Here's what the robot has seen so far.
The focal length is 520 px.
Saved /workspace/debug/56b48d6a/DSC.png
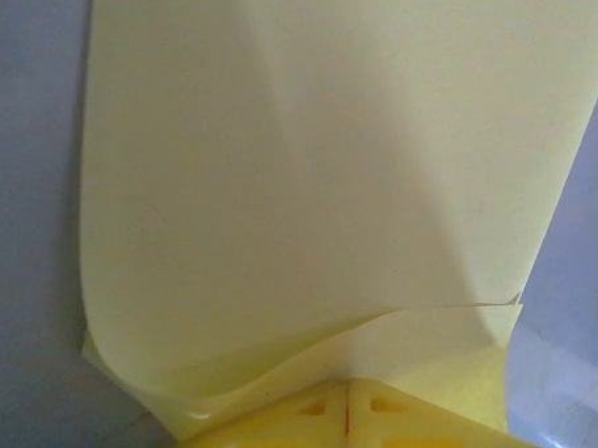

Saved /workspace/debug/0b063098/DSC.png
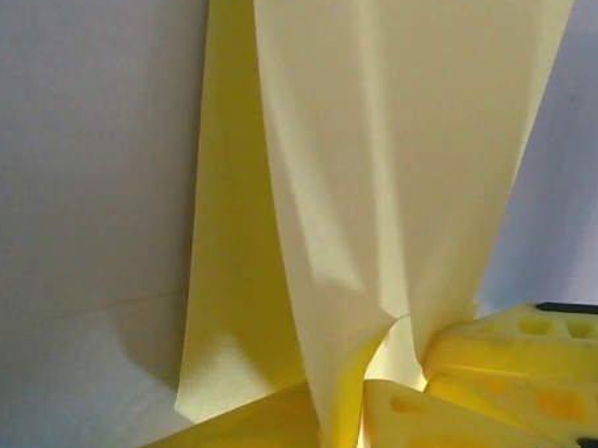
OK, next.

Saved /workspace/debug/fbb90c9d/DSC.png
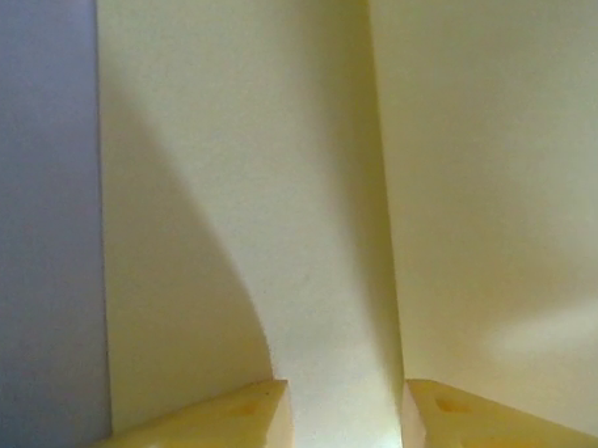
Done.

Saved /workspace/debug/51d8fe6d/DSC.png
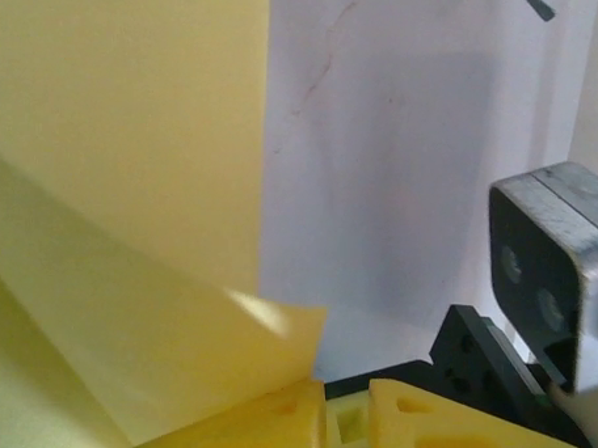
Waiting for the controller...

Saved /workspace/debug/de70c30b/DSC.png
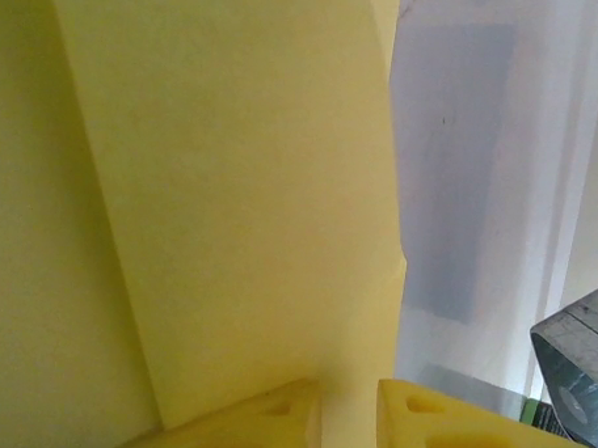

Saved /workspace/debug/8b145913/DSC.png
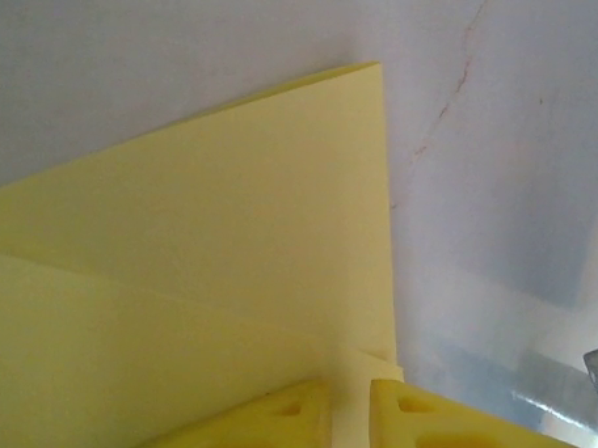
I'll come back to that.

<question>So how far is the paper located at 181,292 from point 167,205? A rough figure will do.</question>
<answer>12 mm.</answer>
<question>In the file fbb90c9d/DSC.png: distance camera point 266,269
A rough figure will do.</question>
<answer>82 mm.</answer>
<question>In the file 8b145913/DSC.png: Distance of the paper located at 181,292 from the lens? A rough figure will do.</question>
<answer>68 mm.</answer>
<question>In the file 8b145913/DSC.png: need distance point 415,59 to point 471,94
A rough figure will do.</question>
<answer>24 mm.</answer>
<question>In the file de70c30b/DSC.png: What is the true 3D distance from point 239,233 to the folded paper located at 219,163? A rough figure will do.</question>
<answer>11 mm.</answer>
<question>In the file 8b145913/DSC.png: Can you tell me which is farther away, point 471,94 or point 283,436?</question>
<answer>Point 471,94.</answer>
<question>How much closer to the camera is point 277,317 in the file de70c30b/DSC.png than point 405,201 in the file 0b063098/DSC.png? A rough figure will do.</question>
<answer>20 mm.</answer>
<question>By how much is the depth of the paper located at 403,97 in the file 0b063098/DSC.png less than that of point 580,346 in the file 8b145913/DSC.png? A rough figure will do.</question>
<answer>150 mm.</answer>
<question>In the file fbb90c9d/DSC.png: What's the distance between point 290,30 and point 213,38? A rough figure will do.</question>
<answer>13 mm.</answer>
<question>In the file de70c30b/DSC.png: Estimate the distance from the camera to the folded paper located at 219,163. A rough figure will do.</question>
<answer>69 mm.</answer>
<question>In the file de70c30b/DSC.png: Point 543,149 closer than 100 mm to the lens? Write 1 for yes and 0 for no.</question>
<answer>0</answer>
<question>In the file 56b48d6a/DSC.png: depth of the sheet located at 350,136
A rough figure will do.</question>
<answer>75 mm.</answer>
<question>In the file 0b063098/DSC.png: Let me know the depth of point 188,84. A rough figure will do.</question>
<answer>65 mm.</answer>
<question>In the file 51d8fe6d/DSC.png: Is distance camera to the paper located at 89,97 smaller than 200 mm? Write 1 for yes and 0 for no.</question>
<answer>1</answer>
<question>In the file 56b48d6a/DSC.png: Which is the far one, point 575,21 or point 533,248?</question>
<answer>Point 533,248.</answer>
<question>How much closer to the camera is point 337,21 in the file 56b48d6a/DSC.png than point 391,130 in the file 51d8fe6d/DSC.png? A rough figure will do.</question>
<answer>118 mm.</answer>
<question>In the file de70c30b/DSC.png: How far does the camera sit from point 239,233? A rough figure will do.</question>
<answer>75 mm.</answer>
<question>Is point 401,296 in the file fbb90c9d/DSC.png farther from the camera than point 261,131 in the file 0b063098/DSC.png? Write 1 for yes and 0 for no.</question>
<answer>1</answer>
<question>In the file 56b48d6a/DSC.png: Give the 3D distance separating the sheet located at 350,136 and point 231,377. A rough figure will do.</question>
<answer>39 mm.</answer>
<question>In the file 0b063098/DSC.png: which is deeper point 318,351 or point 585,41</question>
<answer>Point 585,41.</answer>
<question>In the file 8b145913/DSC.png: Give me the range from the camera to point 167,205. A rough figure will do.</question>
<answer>64 mm.</answer>
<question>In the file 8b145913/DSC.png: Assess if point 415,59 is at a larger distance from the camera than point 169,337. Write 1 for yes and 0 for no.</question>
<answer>1</answer>
